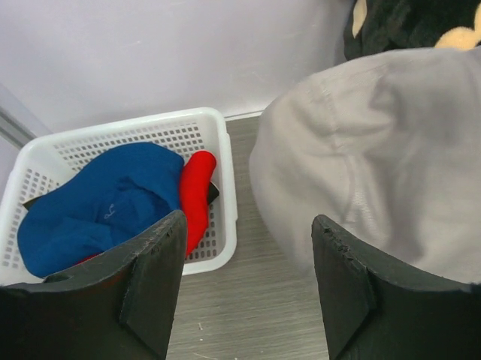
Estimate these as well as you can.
If you were aiming the camera, would you swing it left or right to put the blue hat dead centre? Answer: left
Of the left or right border of the picture, which does the blue hat sit nearer to? Answer: left
